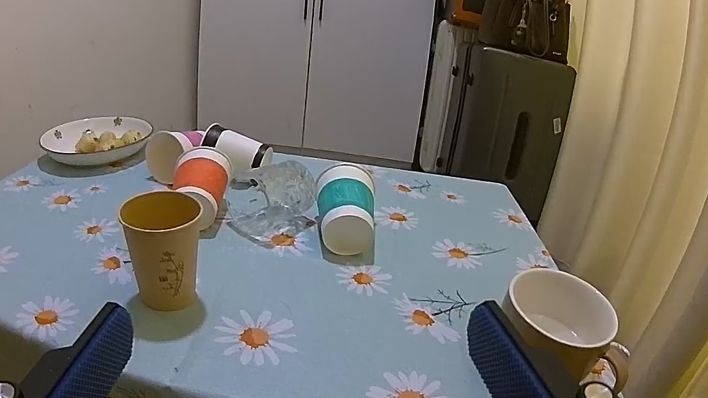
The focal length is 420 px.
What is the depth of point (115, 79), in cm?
126.1
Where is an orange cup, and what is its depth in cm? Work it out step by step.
Pixel: (201, 172)
Endpoints: (174, 176), (223, 195)
Size in pixels = sqrt((223 - 174)^2 + (195 - 176)^2) = 53 px
Physical size ≈ 6.2 cm
Distance from the camera = focal length * physical size / size in pixels = 420 * 6.2 / 53 = 49.1 cm
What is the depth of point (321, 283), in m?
0.40
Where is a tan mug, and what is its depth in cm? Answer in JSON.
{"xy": [557, 310], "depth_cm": 30.0}
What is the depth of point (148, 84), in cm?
149.1
